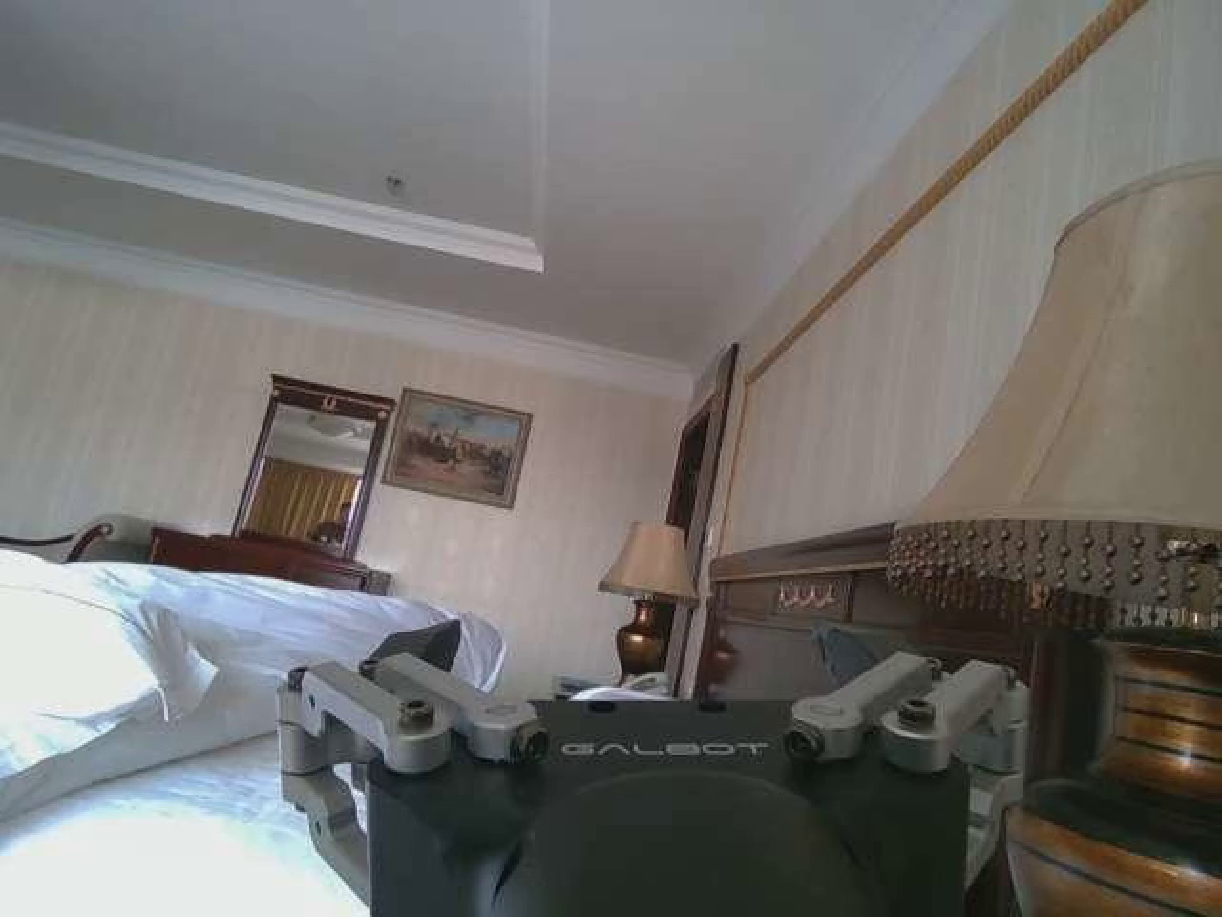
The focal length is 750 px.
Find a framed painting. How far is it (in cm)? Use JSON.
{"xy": [455, 447], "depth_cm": 438.7}
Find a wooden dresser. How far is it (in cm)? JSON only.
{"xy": [176, 549], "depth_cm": 372.8}
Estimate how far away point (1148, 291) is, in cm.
47.8
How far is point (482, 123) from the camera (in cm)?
275.0
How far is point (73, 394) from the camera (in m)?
4.242
